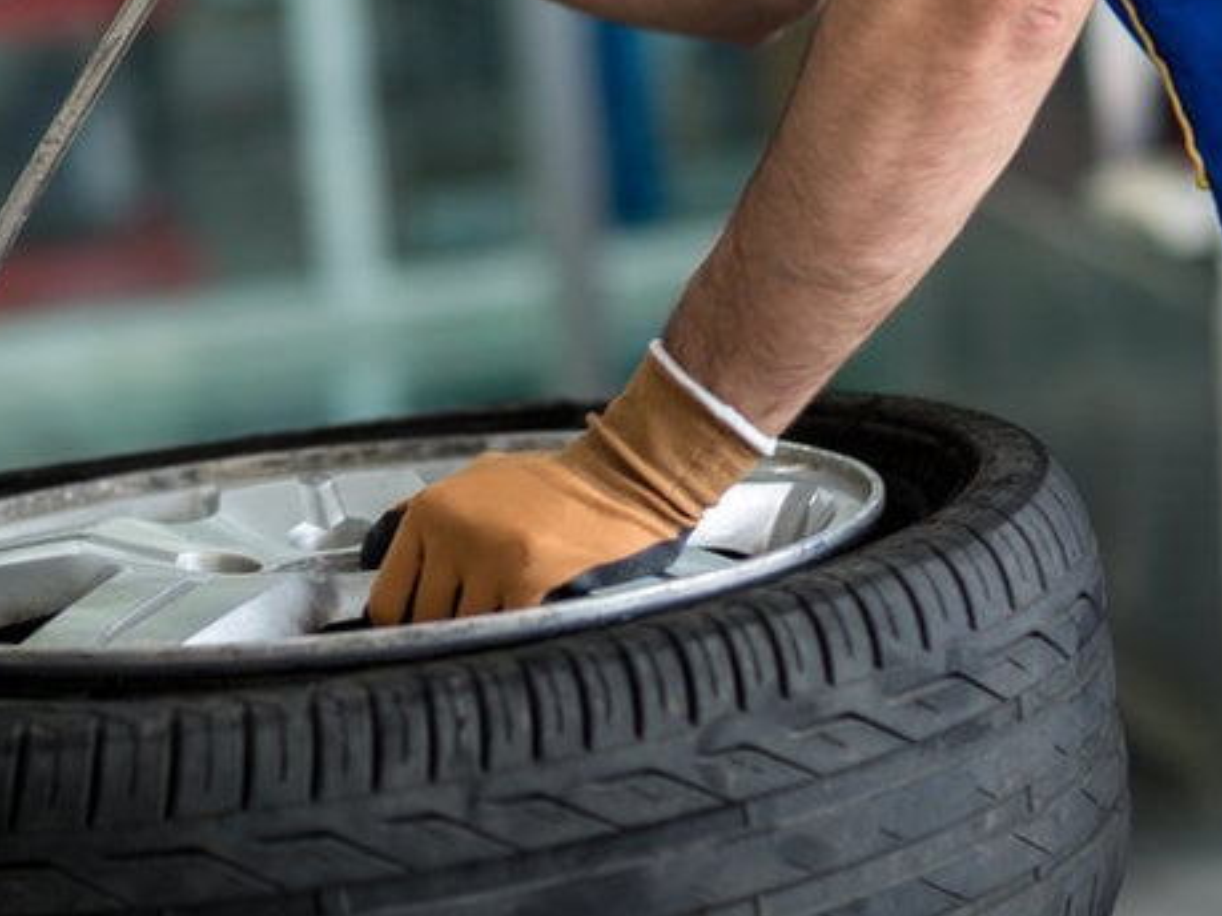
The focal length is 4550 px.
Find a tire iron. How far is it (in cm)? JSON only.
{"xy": [78, 105], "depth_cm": 189.6}
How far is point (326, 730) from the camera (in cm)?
160.1
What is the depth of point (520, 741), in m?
1.606
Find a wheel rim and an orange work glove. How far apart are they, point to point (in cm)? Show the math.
Wheel rim: at (288, 563), depth ≈ 196.1 cm
Orange work glove: at (565, 504), depth ≈ 181.3 cm
Difference in the image plane ≈ 11.3 cm
Depth difference = 196.1 − 181.3 = 14.8 cm
Distance = √(difference in the image plane² + depth difference²) = √(11.3² + 14.8²) = 18.6 cm
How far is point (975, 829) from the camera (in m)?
1.687
